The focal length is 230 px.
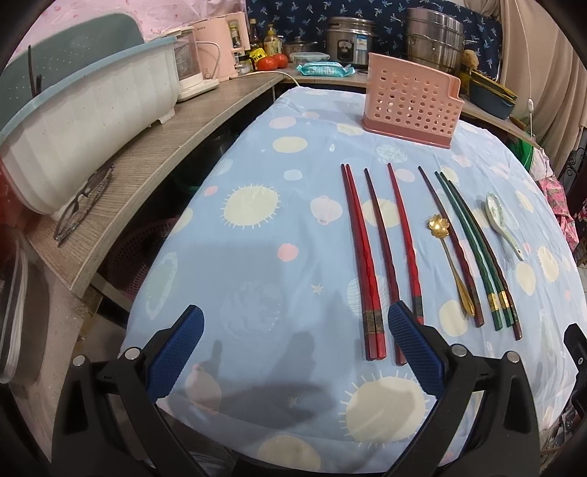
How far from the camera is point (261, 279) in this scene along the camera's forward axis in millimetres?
193

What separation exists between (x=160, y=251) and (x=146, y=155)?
0.531 feet

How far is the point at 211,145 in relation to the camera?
56.2cm

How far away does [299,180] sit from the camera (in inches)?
10.68

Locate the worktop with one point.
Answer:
[256,278]

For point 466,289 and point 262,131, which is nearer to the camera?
point 466,289

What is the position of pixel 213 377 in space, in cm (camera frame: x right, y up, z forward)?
(-6.1, -10.6, 14.1)

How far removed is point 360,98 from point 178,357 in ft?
2.034

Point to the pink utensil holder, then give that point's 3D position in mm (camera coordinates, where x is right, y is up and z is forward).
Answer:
(410,106), at (200, 225, 301)

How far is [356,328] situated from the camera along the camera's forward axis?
162mm

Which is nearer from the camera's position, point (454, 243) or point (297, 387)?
point (297, 387)

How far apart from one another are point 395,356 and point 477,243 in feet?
0.575

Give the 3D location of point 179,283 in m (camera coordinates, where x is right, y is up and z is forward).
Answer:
(-0.109, -0.043, 0.192)

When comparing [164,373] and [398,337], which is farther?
[398,337]

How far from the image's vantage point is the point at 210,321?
0.169 meters

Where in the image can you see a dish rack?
[84, 121]

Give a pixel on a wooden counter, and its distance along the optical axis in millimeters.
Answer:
(146,161), 256 millimeters

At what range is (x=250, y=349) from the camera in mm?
155

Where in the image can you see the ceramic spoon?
(500, 222)

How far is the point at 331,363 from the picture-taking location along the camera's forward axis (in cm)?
14.6

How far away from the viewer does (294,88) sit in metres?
0.589

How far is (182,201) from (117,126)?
366mm

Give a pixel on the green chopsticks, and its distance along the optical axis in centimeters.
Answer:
(474, 246), 19.7 centimeters
